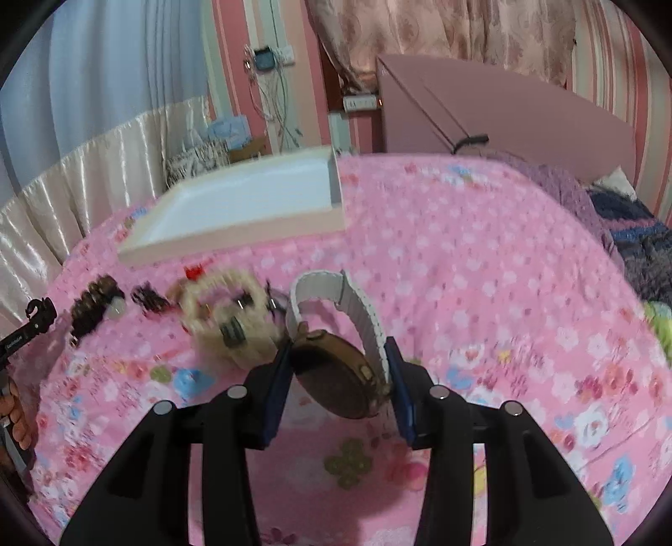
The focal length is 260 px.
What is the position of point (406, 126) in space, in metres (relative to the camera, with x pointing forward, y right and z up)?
(0.893, 0.285, 0.604)

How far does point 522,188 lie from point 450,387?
0.389 meters

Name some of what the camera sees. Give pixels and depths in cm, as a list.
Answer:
- wristwatch (340, 370): 9.4 cm

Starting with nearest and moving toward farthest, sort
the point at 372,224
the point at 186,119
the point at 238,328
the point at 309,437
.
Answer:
the point at 309,437
the point at 238,328
the point at 372,224
the point at 186,119

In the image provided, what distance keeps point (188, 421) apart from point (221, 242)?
257 millimetres

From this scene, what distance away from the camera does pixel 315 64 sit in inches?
32.10

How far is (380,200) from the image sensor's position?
328mm

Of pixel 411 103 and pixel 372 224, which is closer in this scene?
pixel 372 224

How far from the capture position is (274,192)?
1.285 ft

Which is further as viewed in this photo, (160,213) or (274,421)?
(160,213)

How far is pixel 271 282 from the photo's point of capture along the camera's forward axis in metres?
0.241

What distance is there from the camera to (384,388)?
8.6 centimetres

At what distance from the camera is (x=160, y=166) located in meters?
0.622

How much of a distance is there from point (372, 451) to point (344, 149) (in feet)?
3.917

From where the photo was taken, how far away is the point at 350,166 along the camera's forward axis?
0.431 m

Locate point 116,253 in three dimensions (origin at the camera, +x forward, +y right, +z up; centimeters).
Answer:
(34.7, -40.4, 4.1)

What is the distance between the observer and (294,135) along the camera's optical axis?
3.452 ft

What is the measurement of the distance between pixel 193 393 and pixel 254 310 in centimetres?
8.9
